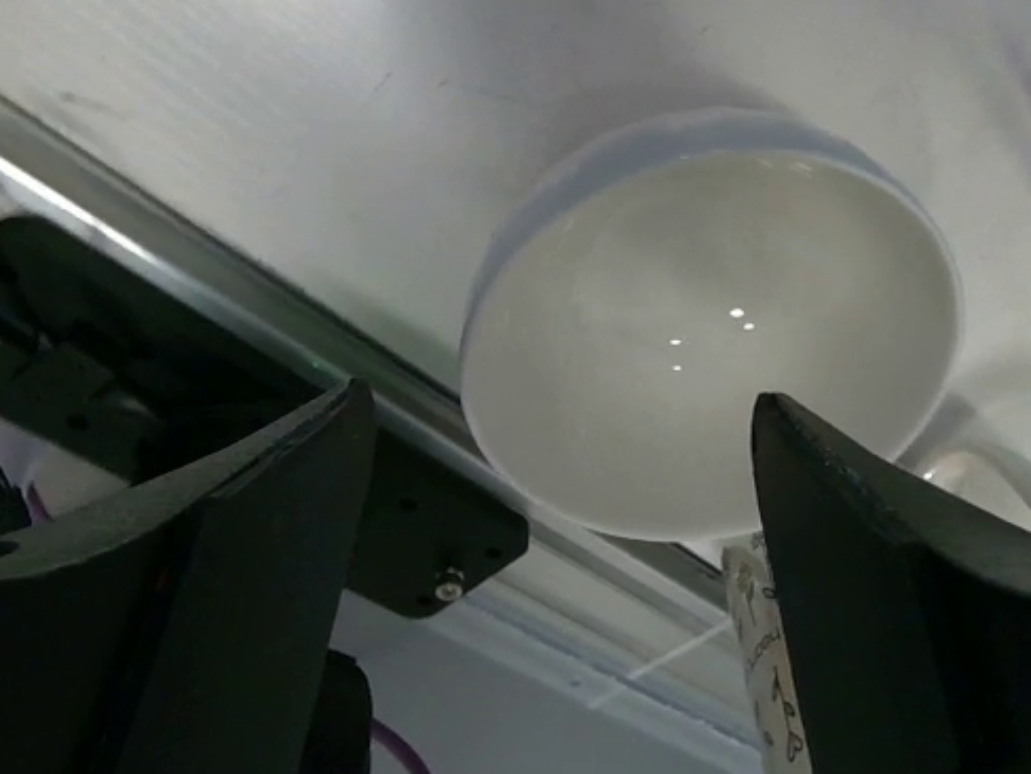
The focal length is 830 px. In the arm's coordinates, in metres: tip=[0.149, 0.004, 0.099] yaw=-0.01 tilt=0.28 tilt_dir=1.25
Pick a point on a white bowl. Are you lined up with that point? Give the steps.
White bowl: at (715, 259)
Where the gripper would land: (546, 168)
Error right in the picture ~ 0.049 m
Error up in the picture ~ -0.032 m
Picture right, in the arm's axes = (cos(yaw), sin(yaw)) = (cos(-0.01), sin(-0.01)) = (1.000, -0.010)
Picture up, in the arm's axes = (-sin(yaw), cos(yaw)) = (0.010, 1.000)
Move = error right * picture right + error up * picture up = 0.049 * (1.000, -0.010) + (-0.032) * (0.010, 1.000) = (0.049, -0.032) m
Goal = tip + move = (0.149, 0.004) + (0.049, -0.032) = (0.198, -0.028) m
Distance to move = sqrt(0.049**2 + (-0.032)**2) = 0.059 m
Lined up (within 0.02 m)? 0.059 >= 0.02, so no
